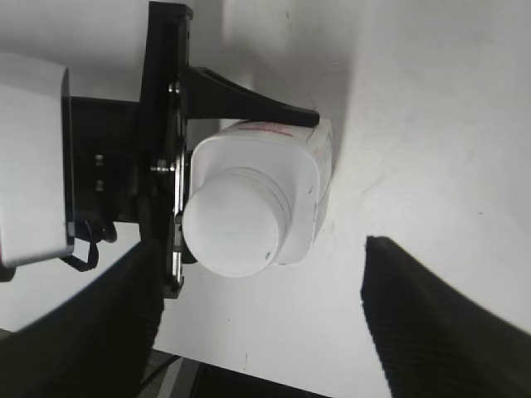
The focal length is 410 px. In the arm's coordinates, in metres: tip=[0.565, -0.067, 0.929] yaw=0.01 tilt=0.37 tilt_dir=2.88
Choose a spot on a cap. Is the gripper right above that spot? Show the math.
Cap: at (235, 221)
Where the gripper would land: (310, 200)
Offset right in the picture ≈ -0.023 m
Offset up in the picture ≈ -0.001 m
Picture right, in the arm's axes = (cos(yaw), sin(yaw)) = (cos(0.01), sin(0.01)) = (1.000, 0.010)
Picture up, in the arm's axes = (-sin(yaw), cos(yaw)) = (-0.010, 1.000)
Move = offset right · picture right + offset up · picture up = -0.023 · (1.000, 0.010) + (-0.001) · (-0.010, 1.000) = (-0.023, -0.001) m
New position = tip + move = (0.565, -0.067) + (-0.023, -0.001) = (0.542, -0.068) m
Length of the move = √((-0.023)² + (-0.001)²) = 0.023 m
Lined up (within 0.02 m)? 0.023 ≥ 0.02, so no
